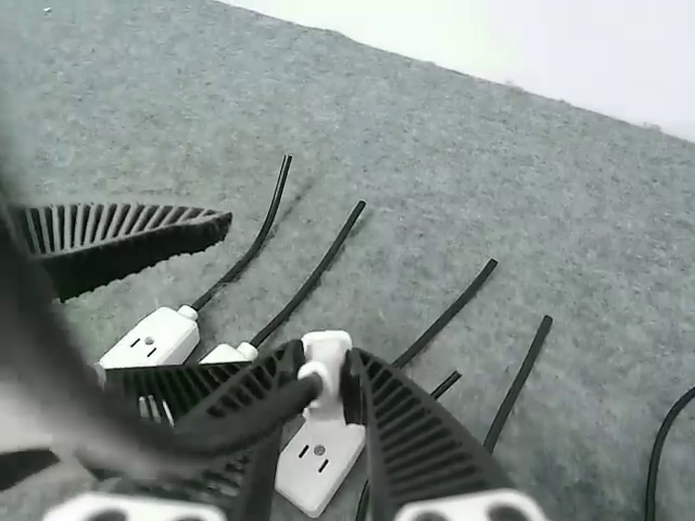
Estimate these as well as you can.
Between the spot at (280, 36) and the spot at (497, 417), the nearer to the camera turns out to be the spot at (497, 417).
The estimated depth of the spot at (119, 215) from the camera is 149 millimetres.
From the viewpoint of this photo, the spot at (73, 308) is 311 millimetres away.
